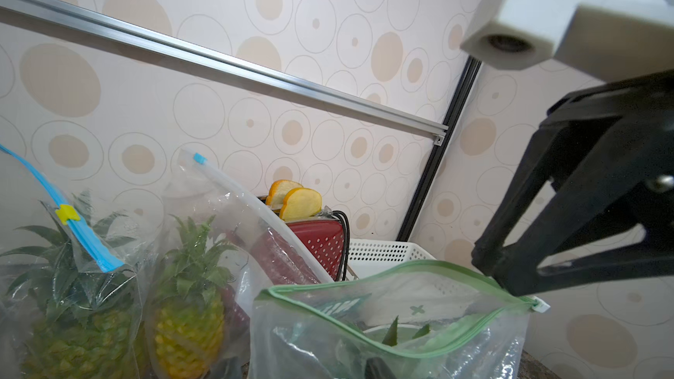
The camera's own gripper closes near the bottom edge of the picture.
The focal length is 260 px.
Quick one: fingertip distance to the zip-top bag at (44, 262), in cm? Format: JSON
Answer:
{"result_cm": 26.8}
